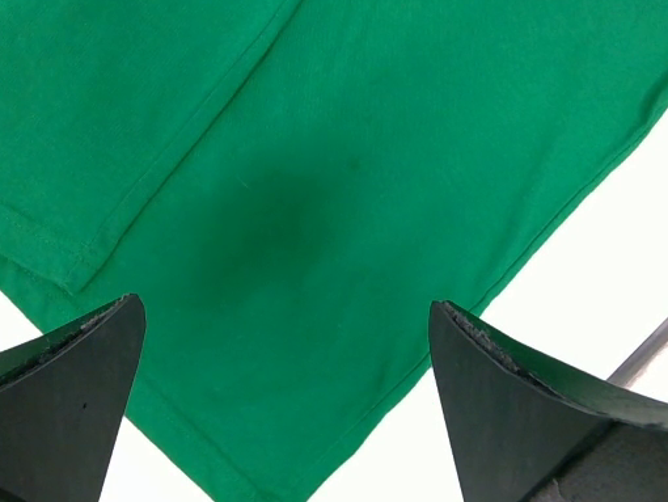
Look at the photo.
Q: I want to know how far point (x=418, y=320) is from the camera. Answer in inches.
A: 11.4 inches
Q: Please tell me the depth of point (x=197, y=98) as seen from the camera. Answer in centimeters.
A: 24.0 centimeters
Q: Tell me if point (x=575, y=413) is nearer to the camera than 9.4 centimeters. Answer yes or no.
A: Yes
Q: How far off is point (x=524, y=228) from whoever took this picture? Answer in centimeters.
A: 30.3 centimeters
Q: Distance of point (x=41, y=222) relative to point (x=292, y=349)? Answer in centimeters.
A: 13.7 centimeters
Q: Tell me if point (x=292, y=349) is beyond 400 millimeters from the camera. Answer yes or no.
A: No
